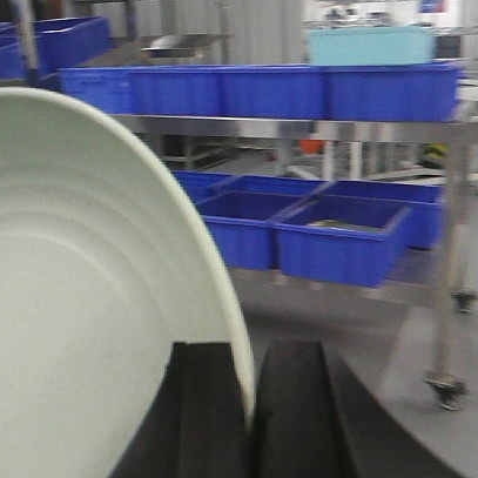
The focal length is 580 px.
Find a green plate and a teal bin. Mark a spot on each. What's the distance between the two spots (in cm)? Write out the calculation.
Green plate: pixel (32, 315), depth ~ 15.3 cm
Teal bin: pixel (371, 44), depth ~ 149.9 cm
Difference in the image plane ~ 60.7 cm
Depth difference = 149.9 - 15.3 = 134.6 cm
Straight-line distance = sqrt(difference in the image plane**2 + depth difference**2) = sqrt(60.7**2 + 134.6**2) = 147.7 cm
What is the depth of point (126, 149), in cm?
12.8
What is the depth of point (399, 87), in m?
1.44
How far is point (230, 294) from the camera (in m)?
0.11
